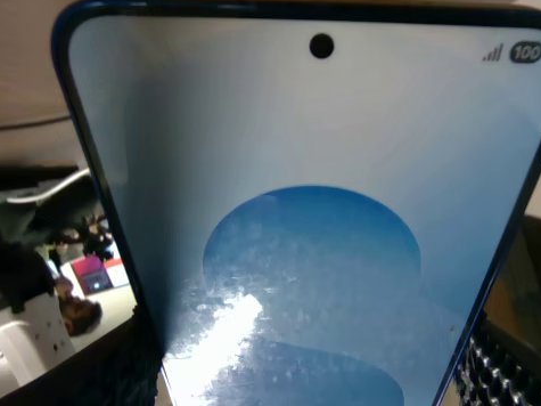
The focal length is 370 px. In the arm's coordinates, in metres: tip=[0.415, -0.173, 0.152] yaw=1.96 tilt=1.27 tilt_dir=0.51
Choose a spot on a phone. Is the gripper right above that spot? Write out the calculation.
Phone: at (317, 137)
Spot straight below the gripper: (307, 332)
Gap right in the image: about 0.020 m
Gap up in the image: about 0.024 m
Image right, in the arm's axes = (cos(yaw), sin(yaw)) = (cos(1.96), sin(1.96)) = (-0.379, 0.925)
Image up, in the arm's axes = (-sin(yaw), cos(yaw)) = (-0.925, -0.379)
Move = gap right * image right + gap up * image up = 0.020 * (-0.379, 0.925) + 0.024 * (-0.925, -0.379) = (-0.030, 0.009) m
Target = tip + move = (0.415, -0.173) + (-0.030, 0.009) = (0.385, -0.164) m
Distance to move = sqrt((-0.030)^2 + 0.009^2) = 0.031 m
Lined up (within 0.02 m)? 0.031 >= 0.02, so no
